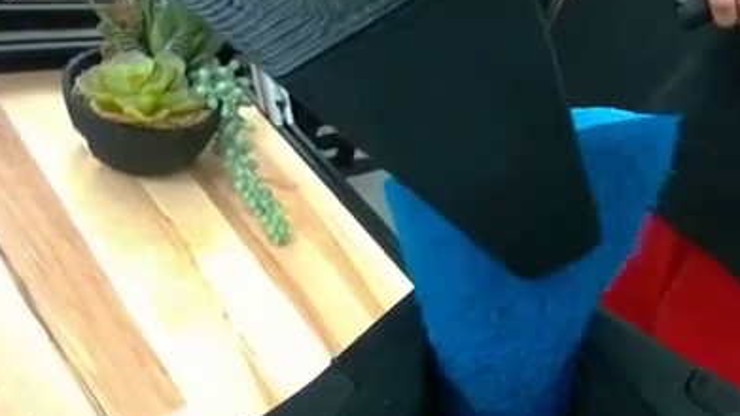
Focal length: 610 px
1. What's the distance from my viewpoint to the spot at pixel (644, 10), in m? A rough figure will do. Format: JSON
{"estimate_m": 1.54}
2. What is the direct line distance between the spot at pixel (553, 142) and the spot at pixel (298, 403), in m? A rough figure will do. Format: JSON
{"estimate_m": 0.04}
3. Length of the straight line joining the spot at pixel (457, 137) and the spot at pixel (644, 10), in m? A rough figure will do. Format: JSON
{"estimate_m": 1.71}
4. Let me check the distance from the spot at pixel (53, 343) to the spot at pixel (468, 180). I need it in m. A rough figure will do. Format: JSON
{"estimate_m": 0.34}
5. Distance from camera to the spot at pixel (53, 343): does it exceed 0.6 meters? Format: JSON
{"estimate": false}
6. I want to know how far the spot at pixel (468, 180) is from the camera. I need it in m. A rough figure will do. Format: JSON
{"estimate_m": 0.07}
